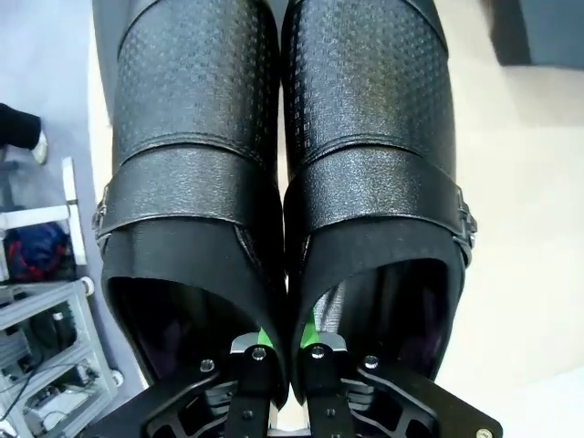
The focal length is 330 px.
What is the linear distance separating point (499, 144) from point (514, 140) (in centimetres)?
2.0

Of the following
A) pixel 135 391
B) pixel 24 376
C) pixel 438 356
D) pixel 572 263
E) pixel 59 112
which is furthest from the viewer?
pixel 135 391

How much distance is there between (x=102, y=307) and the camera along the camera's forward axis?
55.40 inches

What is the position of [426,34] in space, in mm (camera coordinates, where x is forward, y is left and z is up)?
(112, -56, 78)

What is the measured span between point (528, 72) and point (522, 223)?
17.3 cm

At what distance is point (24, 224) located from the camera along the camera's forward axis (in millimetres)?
1023

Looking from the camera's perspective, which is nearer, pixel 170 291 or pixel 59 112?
pixel 170 291

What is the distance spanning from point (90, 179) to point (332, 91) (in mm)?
1540

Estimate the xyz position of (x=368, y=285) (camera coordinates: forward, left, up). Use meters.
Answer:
(0.138, -0.033, -0.026)

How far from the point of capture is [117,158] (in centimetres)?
11.4

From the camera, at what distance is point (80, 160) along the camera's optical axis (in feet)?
4.334

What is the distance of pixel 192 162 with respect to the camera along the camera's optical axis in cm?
10.3

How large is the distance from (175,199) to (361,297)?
3.44 inches

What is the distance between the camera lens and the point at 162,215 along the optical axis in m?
0.096

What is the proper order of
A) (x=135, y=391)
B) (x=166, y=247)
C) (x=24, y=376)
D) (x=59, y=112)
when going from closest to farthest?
(x=166, y=247) → (x=24, y=376) → (x=59, y=112) → (x=135, y=391)

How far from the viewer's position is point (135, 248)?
0.093 meters

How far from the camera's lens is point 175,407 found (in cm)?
8.6

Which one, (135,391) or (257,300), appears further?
(135,391)

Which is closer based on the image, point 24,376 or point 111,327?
point 24,376

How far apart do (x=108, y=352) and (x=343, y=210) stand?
1.773m

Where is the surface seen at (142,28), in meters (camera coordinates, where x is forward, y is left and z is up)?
(0.115, 0.063, 0.084)

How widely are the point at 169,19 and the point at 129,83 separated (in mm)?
31

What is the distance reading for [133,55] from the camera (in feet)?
0.382
